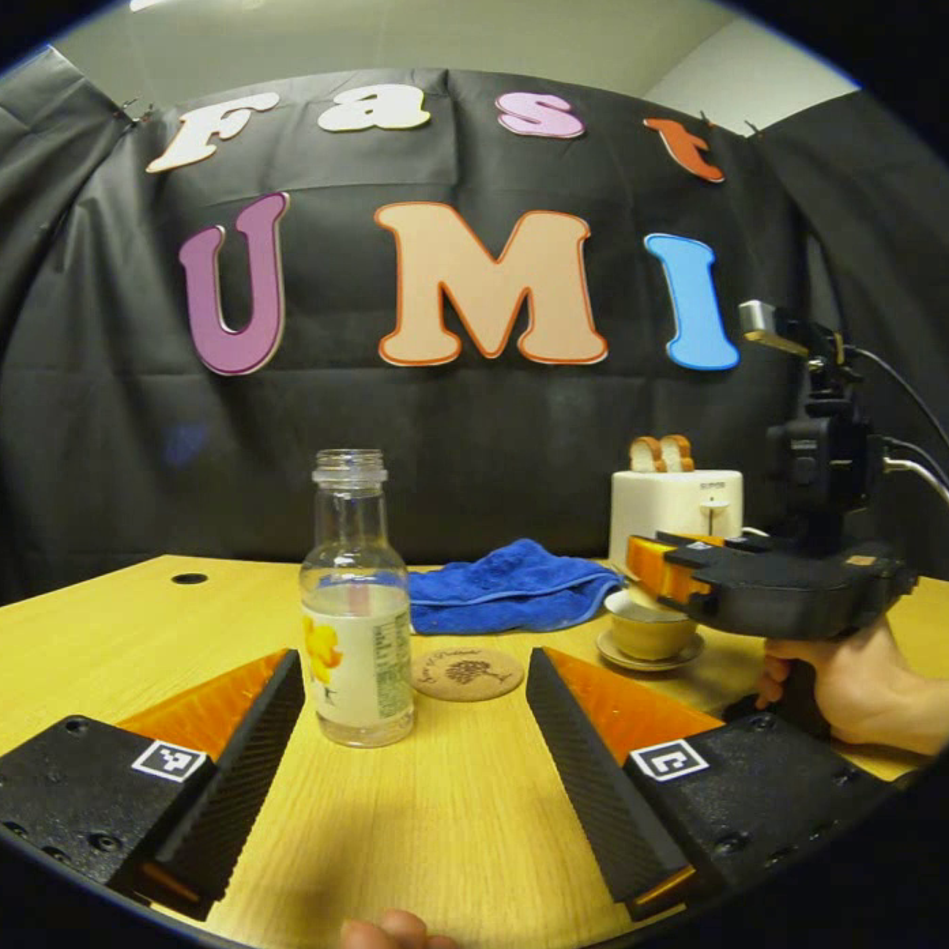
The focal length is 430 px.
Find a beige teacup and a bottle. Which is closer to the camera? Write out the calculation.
Beige teacup: pixel (650, 628), depth ≈ 26.8 cm
Bottle: pixel (353, 567), depth ≈ 21.7 cm
Depths: 21.7 < 26.8
Closer to the camera: bottle
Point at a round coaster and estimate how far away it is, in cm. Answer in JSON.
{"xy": [462, 673], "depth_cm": 31.6}
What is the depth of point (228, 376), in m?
0.666
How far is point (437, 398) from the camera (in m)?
0.642
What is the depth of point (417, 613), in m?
0.429
